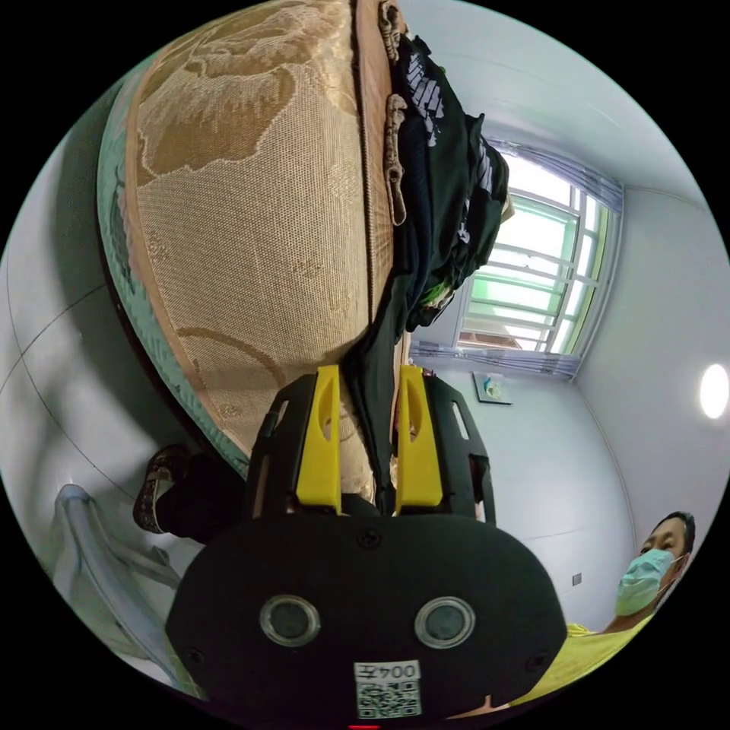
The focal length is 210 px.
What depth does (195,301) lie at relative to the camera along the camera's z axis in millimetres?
158

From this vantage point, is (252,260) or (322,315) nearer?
(252,260)

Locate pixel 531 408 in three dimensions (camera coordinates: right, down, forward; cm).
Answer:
(256.9, 57.4, 276.4)

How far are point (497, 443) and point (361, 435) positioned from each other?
278.1cm

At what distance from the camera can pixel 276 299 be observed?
179 millimetres

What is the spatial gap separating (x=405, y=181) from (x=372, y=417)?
0.539 meters

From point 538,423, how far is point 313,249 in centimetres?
360.9

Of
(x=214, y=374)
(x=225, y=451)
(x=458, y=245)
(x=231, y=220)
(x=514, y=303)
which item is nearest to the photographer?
(x=231, y=220)

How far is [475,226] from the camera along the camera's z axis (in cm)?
59.7

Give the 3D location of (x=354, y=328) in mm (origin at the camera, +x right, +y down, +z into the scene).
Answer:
(-15, -50, 242)

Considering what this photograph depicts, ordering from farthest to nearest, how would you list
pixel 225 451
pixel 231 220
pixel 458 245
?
pixel 458 245, pixel 225 451, pixel 231 220

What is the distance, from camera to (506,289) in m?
2.819

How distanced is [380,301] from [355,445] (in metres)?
0.243

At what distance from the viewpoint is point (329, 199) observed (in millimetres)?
149

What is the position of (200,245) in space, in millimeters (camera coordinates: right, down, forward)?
(-141, -106, 129)

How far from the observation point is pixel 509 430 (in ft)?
8.301

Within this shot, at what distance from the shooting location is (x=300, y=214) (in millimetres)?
144

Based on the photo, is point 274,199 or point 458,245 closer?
point 274,199

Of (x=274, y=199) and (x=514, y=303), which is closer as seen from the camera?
(x=274, y=199)

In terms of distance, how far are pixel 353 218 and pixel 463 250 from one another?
2.193 ft

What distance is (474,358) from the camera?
3.453 meters

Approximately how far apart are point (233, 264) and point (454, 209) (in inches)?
24.64

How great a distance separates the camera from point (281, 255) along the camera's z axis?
0.158 metres
